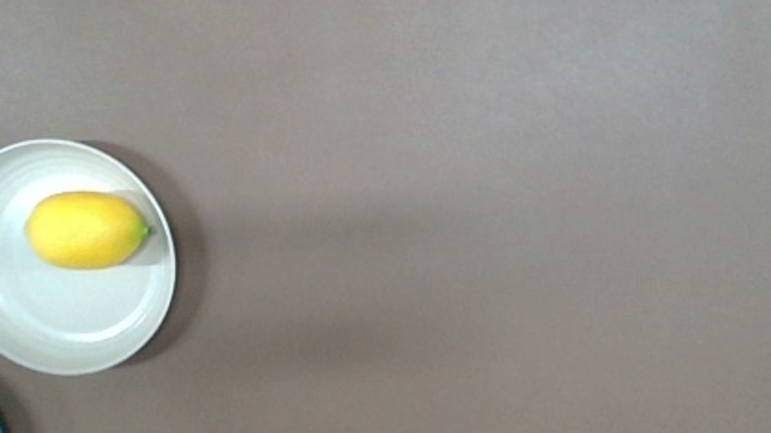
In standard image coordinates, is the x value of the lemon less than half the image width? Yes.
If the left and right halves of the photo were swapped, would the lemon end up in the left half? No.
